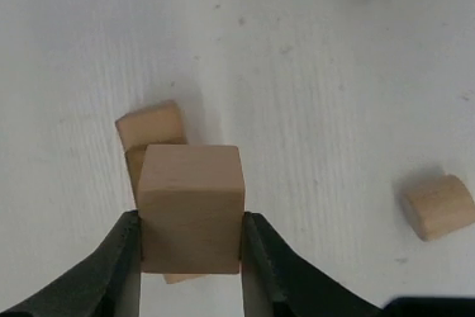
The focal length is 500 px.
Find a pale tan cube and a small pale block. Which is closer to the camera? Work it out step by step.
Pale tan cube: at (189, 199), depth: about 13.8 cm
Small pale block: at (438, 206), depth: about 26.4 cm
Comparison: 13.8 < 26.4
Closer to the camera: pale tan cube
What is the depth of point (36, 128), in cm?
29.2
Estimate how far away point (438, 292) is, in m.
0.301
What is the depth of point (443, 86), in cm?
27.9
